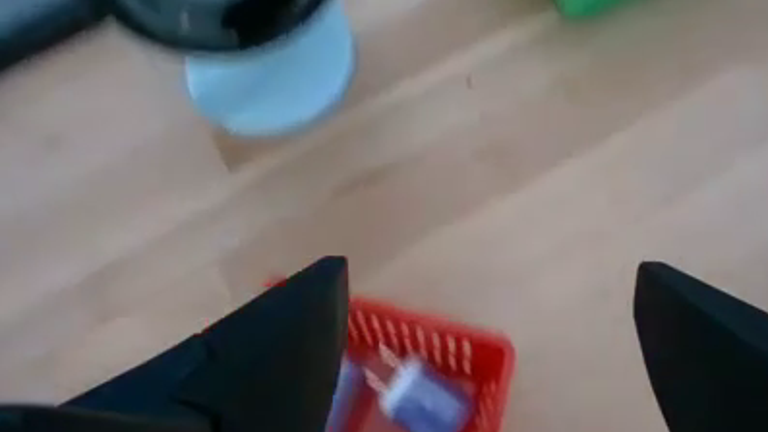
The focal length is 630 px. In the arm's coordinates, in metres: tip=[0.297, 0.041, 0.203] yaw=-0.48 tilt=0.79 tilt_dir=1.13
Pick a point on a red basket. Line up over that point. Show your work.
Red basket: pixel (471, 353)
Spot straight below the gripper: (470, 402)
Offset right in the picture ≈ -0.001 m
Offset up in the picture ≈ 0.019 m
Picture right, in the arm's axes = (cos(yaw), sin(yaw)) = (cos(-0.48), sin(-0.48)) = (0.887, -0.462)
Picture up, in the arm's axes = (-sin(yaw), cos(yaw)) = (0.462, 0.887)
Move = offset right × picture right + offset up × picture up = -0.001 × (0.887, -0.462) + 0.019 × (0.462, 0.887) = (0.008, 0.017) m
New position = tip + move = (0.297, 0.041) + (0.008, 0.017) = (0.305, 0.058) m
Length of the move = √(0.008² + 0.017²) = 0.019 m
Lined up to begin with (within 0.02 m)? 0.019 < 0.02, so yes
